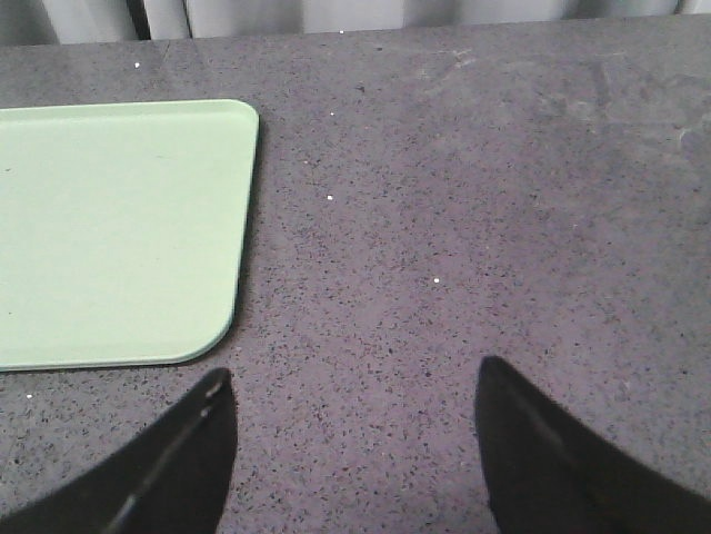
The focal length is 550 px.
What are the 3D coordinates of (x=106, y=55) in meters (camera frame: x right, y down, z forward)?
(-0.257, -0.207, 0.576)

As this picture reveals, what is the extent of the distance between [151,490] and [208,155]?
1.365 feet

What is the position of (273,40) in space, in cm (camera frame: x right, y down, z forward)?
(-8.3, -22.7, 58.6)

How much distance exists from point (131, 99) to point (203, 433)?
0.499 metres

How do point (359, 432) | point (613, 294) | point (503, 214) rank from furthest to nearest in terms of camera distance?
point (503, 214), point (613, 294), point (359, 432)

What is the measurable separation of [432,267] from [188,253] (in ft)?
0.567

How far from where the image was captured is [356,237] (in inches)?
15.64

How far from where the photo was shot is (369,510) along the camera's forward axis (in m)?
0.277

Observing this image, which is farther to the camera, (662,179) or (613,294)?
(662,179)

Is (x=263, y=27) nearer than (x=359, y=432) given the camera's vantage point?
No

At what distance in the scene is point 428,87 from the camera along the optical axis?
0.518 metres

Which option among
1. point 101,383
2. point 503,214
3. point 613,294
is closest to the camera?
point 101,383

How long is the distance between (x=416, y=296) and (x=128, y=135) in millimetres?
296

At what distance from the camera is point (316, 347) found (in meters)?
0.339

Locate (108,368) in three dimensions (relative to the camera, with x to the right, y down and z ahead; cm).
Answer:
(-14.8, 6.9, 33.4)

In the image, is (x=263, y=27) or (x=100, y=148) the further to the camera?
(x=263, y=27)

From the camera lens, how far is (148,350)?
338mm

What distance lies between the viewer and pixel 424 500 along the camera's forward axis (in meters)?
0.279

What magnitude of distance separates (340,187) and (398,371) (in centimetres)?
16.6

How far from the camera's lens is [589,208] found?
1.336 feet

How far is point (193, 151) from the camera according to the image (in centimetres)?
46.4

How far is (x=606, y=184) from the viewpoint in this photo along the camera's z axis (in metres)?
0.424

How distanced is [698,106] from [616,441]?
33.7 centimetres
